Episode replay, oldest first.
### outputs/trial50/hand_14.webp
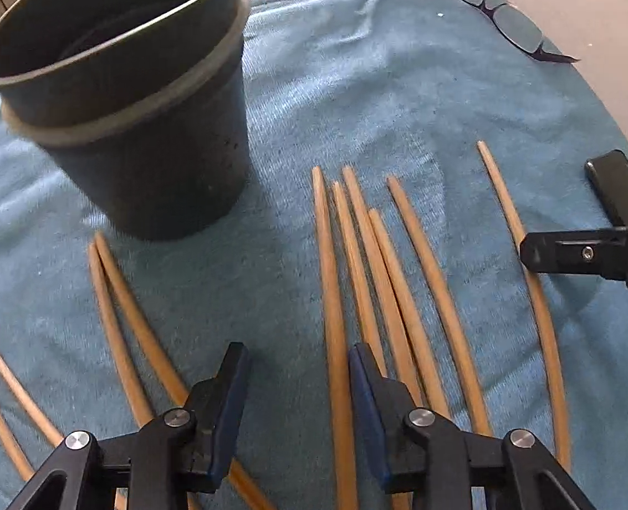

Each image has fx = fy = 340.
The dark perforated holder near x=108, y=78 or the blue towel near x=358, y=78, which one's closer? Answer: the dark perforated holder
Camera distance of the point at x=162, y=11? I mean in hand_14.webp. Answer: ~0.091m
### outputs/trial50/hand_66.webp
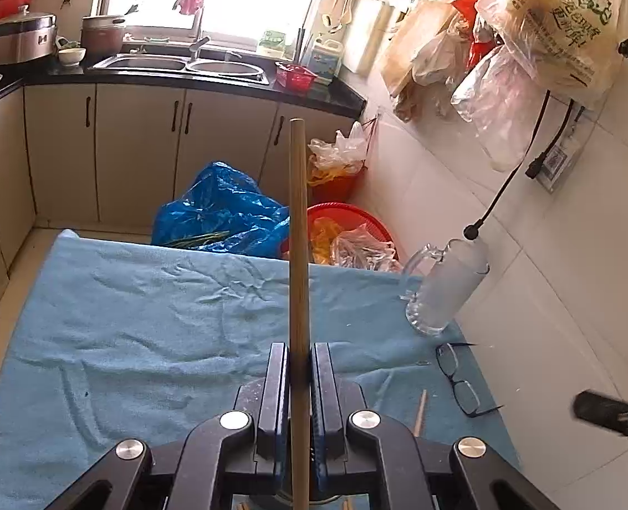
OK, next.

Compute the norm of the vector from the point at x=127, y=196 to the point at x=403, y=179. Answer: ~1.142m
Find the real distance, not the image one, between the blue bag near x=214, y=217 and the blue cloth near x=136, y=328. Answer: ~0.490m
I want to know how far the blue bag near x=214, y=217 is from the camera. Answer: ~0.833m
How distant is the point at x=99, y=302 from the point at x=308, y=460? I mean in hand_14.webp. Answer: ~0.106m
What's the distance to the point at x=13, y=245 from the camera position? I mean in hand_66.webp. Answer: ~1.039m
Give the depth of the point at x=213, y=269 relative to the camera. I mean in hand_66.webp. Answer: ~0.504m
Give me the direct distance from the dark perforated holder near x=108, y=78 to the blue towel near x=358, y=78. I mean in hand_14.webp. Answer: ~0.155m
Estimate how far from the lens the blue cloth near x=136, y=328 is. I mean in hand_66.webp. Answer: ~0.381m
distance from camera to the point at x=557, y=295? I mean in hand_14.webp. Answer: ~0.144m
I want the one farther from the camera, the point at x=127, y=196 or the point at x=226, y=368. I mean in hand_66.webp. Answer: the point at x=127, y=196
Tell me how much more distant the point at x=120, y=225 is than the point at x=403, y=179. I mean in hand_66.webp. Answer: ~0.396m
